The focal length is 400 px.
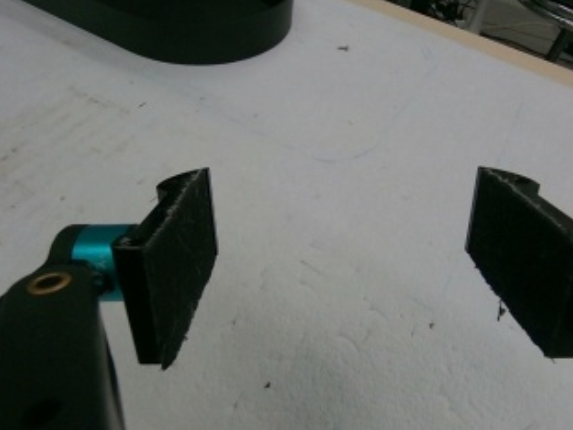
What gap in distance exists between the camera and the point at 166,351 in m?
0.08

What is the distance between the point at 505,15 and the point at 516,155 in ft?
6.65

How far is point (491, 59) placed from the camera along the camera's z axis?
321 millimetres

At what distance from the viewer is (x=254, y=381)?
0.15 meters

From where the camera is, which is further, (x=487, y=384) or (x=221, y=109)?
(x=221, y=109)

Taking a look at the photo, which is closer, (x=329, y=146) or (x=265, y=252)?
(x=265, y=252)

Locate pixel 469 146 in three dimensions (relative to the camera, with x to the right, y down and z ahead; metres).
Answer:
(0.118, -0.044, 0.250)

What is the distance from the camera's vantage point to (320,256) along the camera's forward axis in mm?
192

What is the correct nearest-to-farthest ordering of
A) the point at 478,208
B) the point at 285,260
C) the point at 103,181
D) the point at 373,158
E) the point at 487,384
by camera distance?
1. the point at 478,208
2. the point at 487,384
3. the point at 285,260
4. the point at 103,181
5. the point at 373,158

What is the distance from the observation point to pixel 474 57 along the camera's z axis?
0.32 m

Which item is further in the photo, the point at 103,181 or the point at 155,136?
the point at 155,136

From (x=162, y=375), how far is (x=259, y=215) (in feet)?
0.28

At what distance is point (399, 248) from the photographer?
0.645 ft

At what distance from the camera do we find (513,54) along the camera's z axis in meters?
0.34

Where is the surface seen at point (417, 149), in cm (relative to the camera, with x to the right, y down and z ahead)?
(8.2, -4.1, 24.5)

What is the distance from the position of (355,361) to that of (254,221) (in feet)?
0.27

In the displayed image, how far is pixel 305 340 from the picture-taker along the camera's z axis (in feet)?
0.54

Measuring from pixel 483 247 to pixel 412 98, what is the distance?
0.20 m

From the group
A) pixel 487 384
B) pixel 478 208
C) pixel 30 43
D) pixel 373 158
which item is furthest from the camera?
pixel 30 43

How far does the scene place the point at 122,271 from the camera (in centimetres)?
7.5

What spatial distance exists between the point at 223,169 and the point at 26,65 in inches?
6.52

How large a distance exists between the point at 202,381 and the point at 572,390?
5.88 inches

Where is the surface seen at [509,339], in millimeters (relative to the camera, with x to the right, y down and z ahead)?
(98, 55, 169)
